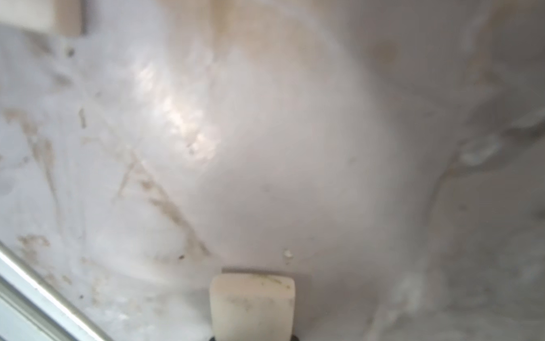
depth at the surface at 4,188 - 0.079 m
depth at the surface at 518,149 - 0.072 m
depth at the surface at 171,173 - 0.076 m
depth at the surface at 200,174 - 0.076 m
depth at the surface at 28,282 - 0.091 m
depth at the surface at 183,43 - 0.066 m
